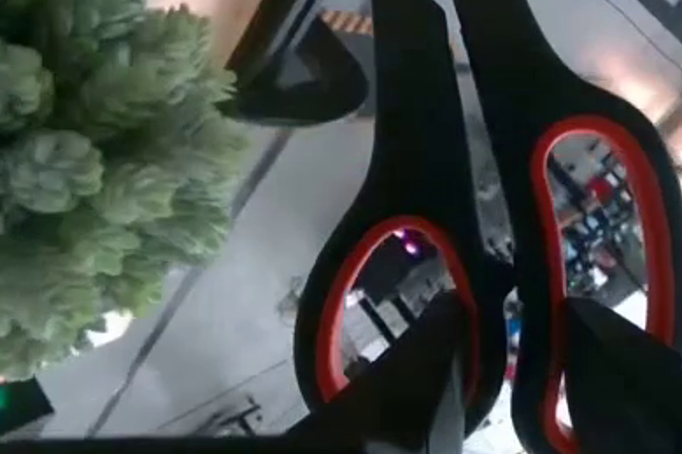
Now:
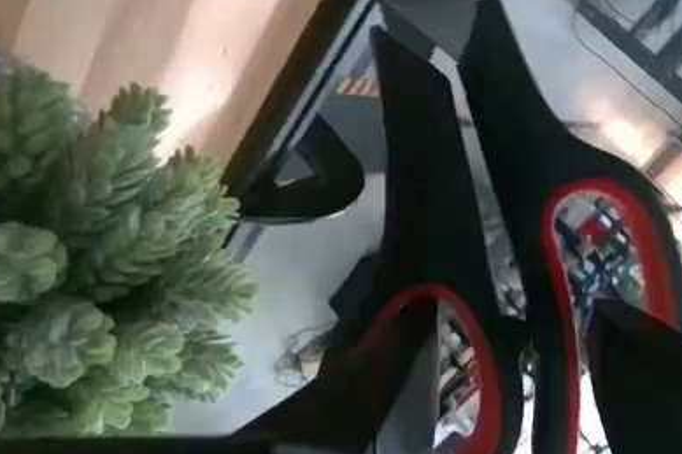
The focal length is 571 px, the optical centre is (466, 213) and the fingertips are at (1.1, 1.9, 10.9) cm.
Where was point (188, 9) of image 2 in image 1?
out of view
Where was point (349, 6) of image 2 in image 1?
out of view
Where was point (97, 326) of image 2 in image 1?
[84, 154]
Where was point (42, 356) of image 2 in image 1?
[28, 176]
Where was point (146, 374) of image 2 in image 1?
[136, 216]
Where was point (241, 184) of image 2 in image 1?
[240, 77]
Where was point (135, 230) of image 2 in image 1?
[125, 67]
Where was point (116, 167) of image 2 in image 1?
out of view
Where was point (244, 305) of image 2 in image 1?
[236, 158]
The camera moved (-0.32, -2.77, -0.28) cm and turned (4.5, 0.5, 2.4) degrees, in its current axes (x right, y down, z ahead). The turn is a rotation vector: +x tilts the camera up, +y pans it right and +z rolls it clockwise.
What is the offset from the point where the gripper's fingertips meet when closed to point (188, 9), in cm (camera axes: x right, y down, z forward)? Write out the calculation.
Match in image 1: out of view, so can't triangulate
Depth ≈ 23.5 cm
Right of the camera ≈ -11.6 cm
Down from the camera ≈ -8.5 cm
From the fingertips = (right, down, depth) - fingertips = (-11.6, -8.5, 23.5) - (1.1, 1.9, 10.9) = (-12.7, -10.4, 12.6) cm
Is that point where the fingertips would close? no
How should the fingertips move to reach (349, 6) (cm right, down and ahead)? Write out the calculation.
Match in image 1: out of view, so can't triangulate
Depth ≈ 28.2 cm
Right of the camera = (x - centre x) · depth / focal length = (349 - 466) · 28.2 / 571 = -5.8 cm
Down from the camera = (y - centre y) · depth / focal length = (6 - 213) · 28.2 / 571 = -10.2 cm
From the fingertips = (right, down, depth) - fingertips = (-5.8, -10.2, 28.2) - (1.1, 1.9, 10.9) = (-6.9, -12.1, 17.3) cm
Is that point where the fingertips would close? no
